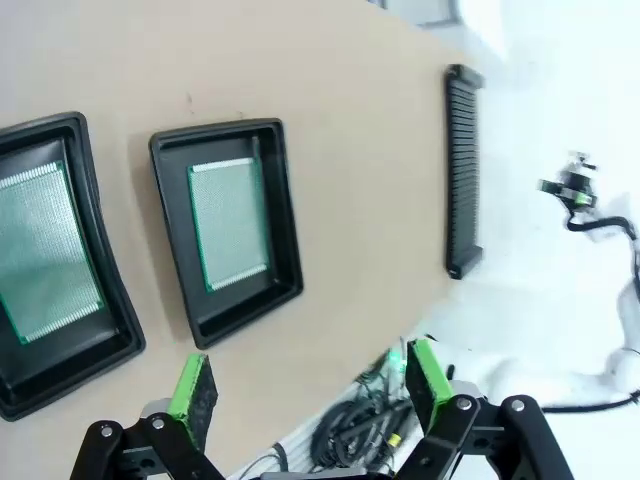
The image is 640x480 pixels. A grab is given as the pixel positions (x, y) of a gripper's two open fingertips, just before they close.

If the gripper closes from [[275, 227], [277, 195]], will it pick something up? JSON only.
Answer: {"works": false, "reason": "too_narrow"}

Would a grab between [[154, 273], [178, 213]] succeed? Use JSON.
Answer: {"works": false, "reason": "slips"}

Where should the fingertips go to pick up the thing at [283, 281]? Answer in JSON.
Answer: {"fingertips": [[137, 251], [193, 235]]}

